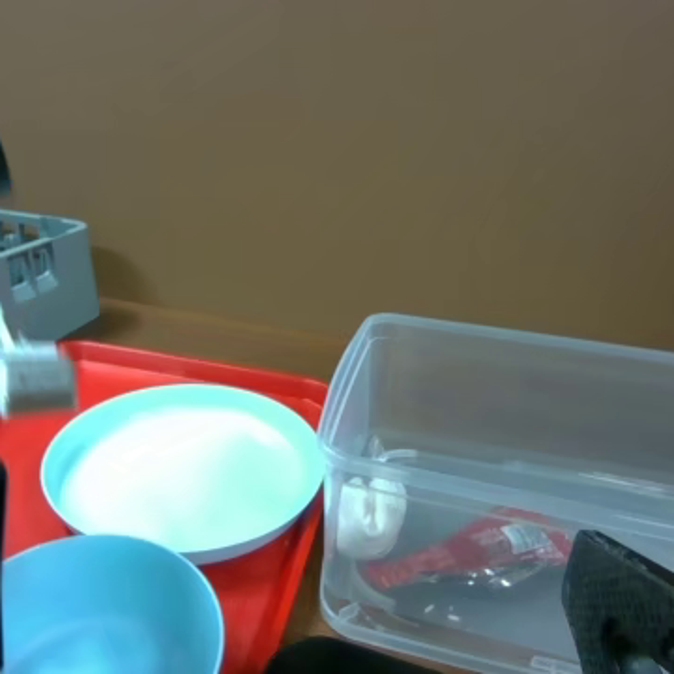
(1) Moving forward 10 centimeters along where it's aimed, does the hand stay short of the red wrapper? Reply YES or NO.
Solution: YES
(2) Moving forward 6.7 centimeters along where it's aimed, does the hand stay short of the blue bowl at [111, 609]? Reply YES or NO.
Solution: YES
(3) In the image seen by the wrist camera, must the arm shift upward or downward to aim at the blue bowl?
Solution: down
